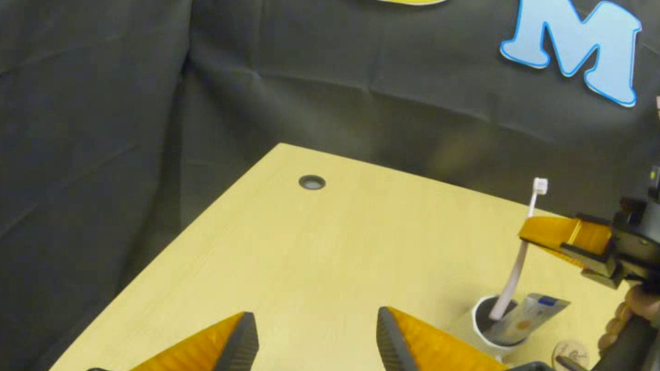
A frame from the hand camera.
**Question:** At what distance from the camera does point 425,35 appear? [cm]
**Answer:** about 61.9 centimeters

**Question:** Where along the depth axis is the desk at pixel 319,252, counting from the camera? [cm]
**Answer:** about 44.6 centimeters

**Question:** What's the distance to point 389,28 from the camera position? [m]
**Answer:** about 0.634 meters

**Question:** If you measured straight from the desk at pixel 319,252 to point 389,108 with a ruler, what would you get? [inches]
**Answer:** about 19.2 inches

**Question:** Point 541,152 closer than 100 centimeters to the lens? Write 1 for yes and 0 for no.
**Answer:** 1

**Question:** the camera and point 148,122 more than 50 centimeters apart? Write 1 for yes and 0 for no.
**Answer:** 1

